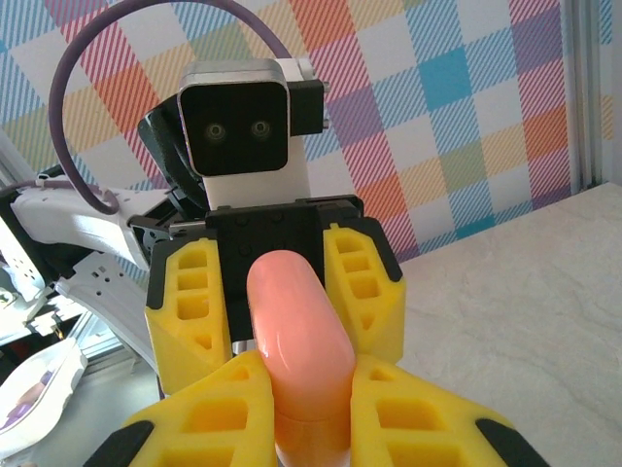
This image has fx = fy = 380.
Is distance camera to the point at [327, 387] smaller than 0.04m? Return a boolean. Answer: false
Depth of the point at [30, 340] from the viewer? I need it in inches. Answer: The camera is 45.3in from the point at [30, 340].
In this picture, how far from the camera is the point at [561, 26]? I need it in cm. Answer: It's about 67.0cm away.
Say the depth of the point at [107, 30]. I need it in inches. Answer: Maybe 23.3in.
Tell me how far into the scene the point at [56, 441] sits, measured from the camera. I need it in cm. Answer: Depth: 68.6cm.
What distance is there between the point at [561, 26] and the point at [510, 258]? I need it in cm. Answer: Roughly 42.0cm in a straight line.
